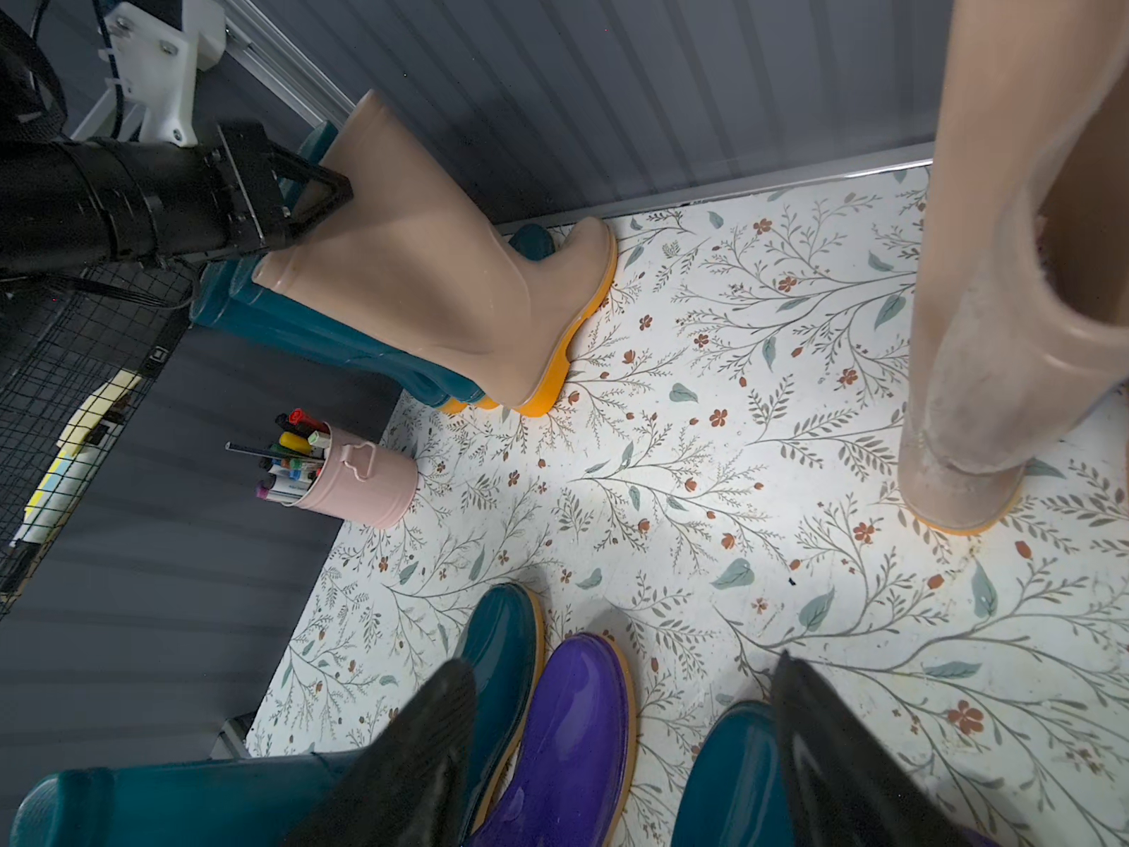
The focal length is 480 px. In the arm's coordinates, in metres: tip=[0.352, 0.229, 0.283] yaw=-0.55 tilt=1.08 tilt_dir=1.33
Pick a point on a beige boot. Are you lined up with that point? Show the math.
Beige boot: pixel (408, 266)
Spot straight below the gripper: (844, 706)
Gap right in the picture: about -0.242 m
Gap up in the picture: about 0.288 m
Picture right, in the arm's axes = (cos(yaw), sin(yaw)) = (cos(-0.55), sin(-0.55)) = (0.853, -0.523)
Picture up, in the arm's axes = (-sin(yaw), cos(yaw)) = (0.523, 0.853)
Move = gap right * picture right + gap up * picture up = -0.242 * (0.853, -0.523) + 0.288 * (0.523, 0.853) = (-0.056, 0.372) m
Goal = tip + move = (0.352, 0.229) + (-0.056, 0.372) = (0.296, 0.601) m
Distance to move = sqrt((-0.056)^2 + 0.372^2) = 0.376 m
Lined up (within 0.02 m)? 0.376 >= 0.02, so no
